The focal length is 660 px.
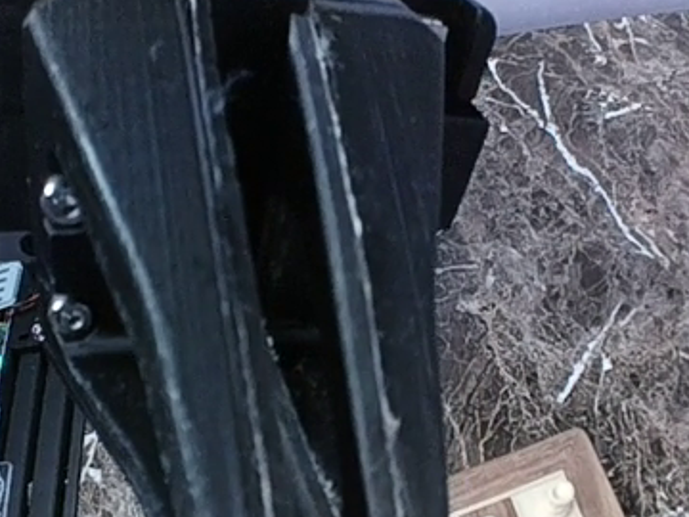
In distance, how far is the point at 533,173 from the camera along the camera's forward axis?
0.50 meters

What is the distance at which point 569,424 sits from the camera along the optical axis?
1.238 ft

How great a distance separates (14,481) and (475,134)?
1.406ft

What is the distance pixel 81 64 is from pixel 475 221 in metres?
0.43

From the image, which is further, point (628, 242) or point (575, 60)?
point (575, 60)

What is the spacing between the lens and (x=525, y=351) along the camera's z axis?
0.41 meters

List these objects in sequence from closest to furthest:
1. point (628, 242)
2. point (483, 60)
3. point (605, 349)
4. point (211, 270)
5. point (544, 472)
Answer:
point (211, 270)
point (483, 60)
point (544, 472)
point (605, 349)
point (628, 242)

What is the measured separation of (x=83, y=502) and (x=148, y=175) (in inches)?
15.92

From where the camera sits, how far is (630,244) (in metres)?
0.45

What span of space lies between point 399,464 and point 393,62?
0.05m

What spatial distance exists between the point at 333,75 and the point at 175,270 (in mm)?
33

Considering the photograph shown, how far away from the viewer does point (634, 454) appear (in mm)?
357

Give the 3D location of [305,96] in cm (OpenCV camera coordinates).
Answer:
(-0.4, -1.9, 7.7)

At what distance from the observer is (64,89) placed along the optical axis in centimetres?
6.5

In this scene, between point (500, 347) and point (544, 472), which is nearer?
point (544, 472)

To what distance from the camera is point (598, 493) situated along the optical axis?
32.6cm

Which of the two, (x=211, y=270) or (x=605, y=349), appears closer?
(x=211, y=270)

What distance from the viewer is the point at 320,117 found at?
0.07m

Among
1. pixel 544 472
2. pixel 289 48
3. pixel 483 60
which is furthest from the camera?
pixel 544 472

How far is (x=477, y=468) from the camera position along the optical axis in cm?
34.6

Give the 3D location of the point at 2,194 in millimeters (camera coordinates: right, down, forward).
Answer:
(-55, -11, 96)

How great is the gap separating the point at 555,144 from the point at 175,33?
0.48 metres

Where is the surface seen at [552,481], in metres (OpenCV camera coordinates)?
(0.117, 0.118, 0.335)
